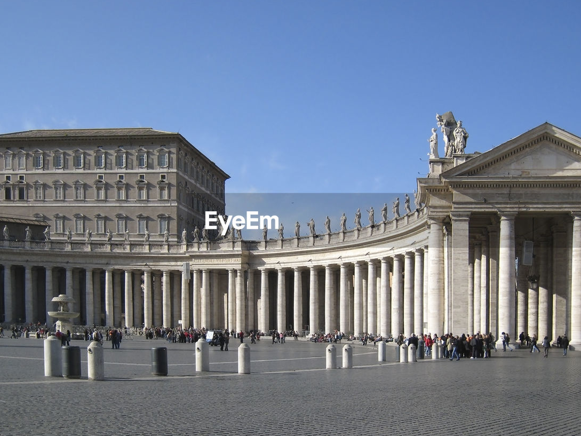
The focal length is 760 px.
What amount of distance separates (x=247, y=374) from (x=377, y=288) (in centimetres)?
4898

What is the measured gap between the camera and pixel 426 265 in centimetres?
6131

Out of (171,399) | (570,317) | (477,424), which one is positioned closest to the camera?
(477,424)

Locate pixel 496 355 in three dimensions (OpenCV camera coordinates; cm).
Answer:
(1160, 775, 4305)

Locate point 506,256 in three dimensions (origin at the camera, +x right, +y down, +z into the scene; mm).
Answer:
(13212, 2350, 46757)

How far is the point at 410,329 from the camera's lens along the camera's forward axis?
65734mm

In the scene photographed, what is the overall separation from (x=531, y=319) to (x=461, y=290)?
1230 centimetres

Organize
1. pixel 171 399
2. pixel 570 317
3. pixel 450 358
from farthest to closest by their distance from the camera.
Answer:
1. pixel 570 317
2. pixel 450 358
3. pixel 171 399

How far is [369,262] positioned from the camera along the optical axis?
73.1 meters

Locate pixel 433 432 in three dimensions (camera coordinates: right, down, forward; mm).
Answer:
(2956, 4434, 15795)

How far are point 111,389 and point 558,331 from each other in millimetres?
36999

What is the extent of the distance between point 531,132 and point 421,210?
13.2 meters

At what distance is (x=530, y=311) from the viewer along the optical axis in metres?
57.1

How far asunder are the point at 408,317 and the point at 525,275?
38.5ft

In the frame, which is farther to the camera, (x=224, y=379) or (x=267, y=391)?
(x=224, y=379)

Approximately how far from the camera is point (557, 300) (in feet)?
171

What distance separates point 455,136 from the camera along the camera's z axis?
166 ft

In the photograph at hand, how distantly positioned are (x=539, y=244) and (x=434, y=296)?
11.5 m

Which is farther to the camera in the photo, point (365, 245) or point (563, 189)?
point (365, 245)

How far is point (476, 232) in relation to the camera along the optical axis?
56.4 metres

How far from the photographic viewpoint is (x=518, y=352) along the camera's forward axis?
45.9 m

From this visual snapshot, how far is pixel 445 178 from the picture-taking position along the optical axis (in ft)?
154

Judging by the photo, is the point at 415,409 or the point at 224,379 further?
the point at 224,379
